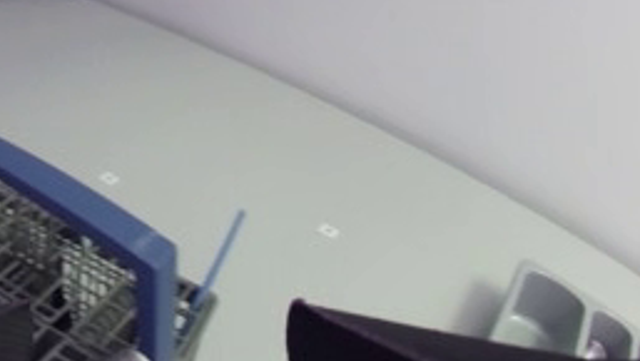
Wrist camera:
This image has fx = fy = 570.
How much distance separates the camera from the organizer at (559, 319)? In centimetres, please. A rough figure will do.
Around 53 cm
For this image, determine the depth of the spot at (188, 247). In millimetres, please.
Around 510 mm
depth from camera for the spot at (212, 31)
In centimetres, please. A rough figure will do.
Around 90 cm
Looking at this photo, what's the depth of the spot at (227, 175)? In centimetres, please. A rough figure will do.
Around 62 cm
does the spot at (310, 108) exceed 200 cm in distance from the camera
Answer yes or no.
No
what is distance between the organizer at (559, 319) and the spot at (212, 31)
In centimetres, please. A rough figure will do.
Around 68 cm
